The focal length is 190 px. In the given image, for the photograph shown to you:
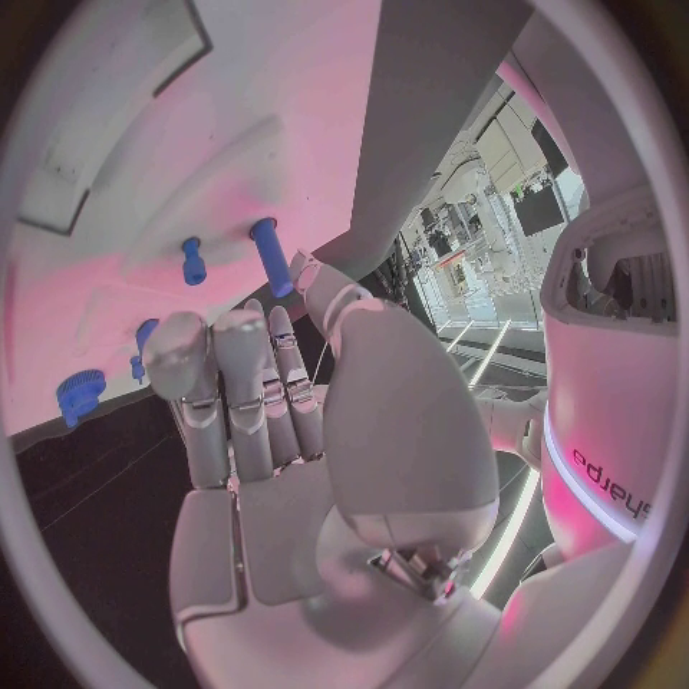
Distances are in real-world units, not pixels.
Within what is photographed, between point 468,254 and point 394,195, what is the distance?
3363mm

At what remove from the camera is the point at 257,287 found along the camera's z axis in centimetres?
22.0

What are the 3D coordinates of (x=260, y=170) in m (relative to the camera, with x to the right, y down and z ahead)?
(-0.041, -0.075, 0.083)

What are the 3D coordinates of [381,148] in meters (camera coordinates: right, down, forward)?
(0.035, -0.125, 0.123)

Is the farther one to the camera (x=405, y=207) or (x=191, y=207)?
(x=405, y=207)

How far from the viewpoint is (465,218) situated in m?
2.50

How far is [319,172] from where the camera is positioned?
0.11 metres

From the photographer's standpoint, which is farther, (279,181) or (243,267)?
(243,267)

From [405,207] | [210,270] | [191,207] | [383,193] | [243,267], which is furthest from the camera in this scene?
[405,207]

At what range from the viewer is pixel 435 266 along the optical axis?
9.088 ft

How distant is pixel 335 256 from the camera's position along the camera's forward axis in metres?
0.30

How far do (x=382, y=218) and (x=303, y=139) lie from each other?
0.21 m

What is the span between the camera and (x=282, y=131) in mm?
71

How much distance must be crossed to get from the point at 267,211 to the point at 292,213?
0.02 m

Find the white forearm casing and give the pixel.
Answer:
(609, 481)

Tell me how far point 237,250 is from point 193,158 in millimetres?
81

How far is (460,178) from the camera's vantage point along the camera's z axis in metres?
1.60

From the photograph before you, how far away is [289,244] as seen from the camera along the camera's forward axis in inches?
6.84
